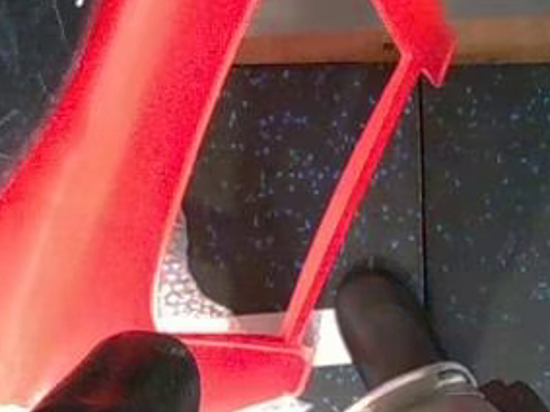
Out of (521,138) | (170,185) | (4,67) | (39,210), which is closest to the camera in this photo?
(4,67)

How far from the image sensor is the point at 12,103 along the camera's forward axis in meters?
0.176

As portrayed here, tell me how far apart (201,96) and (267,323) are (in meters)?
0.430

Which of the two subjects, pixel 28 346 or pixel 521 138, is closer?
pixel 28 346

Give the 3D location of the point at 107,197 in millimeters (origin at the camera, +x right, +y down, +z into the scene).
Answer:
(-46, -2, 231)

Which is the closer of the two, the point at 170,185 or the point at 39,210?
the point at 39,210

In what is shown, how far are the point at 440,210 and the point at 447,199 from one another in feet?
0.037

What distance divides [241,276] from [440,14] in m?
0.266

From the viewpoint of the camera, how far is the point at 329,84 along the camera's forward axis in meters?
0.653

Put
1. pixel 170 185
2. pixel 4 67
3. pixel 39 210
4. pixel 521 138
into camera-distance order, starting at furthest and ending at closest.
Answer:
pixel 521 138 → pixel 170 185 → pixel 39 210 → pixel 4 67

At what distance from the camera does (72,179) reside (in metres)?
0.219

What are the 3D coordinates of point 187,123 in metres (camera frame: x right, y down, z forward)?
(-0.027, -0.025, 0.257)

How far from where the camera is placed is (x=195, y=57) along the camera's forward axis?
245 mm

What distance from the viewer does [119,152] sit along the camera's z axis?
227 mm

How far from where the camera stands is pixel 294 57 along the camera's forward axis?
679mm

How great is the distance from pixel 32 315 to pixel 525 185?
487 mm

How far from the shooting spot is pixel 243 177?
0.663m

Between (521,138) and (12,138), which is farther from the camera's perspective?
(521,138)

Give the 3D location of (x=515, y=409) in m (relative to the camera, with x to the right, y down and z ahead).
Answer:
(0.087, 0.073, 0.273)

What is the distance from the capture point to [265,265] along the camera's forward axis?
664 millimetres

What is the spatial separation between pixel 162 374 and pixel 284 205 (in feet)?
1.881

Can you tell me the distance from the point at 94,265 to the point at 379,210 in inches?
16.97

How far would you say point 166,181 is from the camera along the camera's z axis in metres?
0.259
